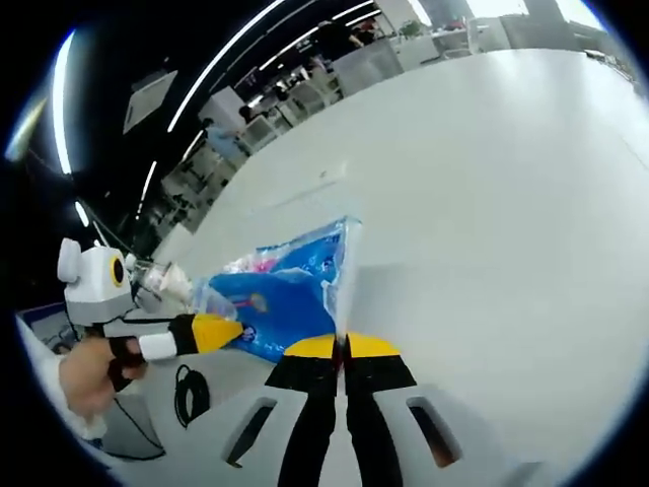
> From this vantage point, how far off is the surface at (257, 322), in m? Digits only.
0.163
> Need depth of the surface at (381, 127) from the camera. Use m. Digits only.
0.356
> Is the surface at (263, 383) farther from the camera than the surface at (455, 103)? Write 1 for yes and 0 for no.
0
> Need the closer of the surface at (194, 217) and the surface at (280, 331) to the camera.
surface at (280, 331)
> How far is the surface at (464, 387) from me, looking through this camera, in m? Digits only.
0.086
